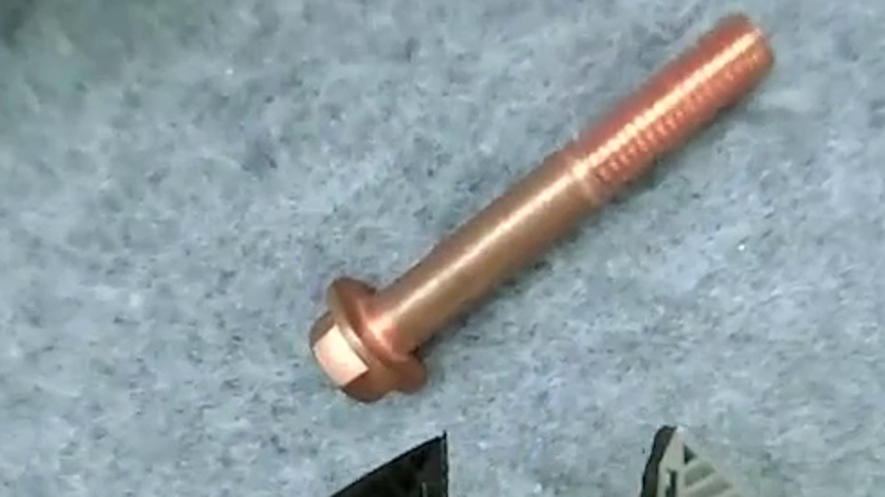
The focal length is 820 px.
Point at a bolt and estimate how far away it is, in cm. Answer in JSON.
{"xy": [540, 203], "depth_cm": 10.8}
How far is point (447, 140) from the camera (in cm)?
10.9
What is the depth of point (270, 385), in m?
0.129
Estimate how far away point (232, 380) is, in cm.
12.9
